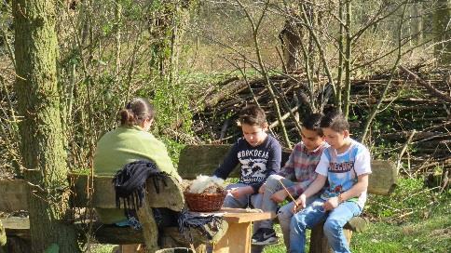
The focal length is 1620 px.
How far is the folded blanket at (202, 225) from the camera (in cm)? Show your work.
Edge pixels: (176, 222), (222, 227)
Actual span: about 36.9 cm
Apparent span = sqrt((222 - 176)^2 + (227 - 222)^2) = 46 px
Depth = focal length * actual span / apparent span = 1620 * 36.9 / 46 = 1299.5 cm
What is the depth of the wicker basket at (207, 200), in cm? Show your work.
Edge pixels: (185, 201), (223, 202)
Actual span: about 30.8 cm
Apparent span = sqrt((223 - 185)^2 + (202 - 201)^2) = 38 px
Depth = focal length * actual span / apparent span = 1620 * 30.8 / 38 = 1313.1 cm
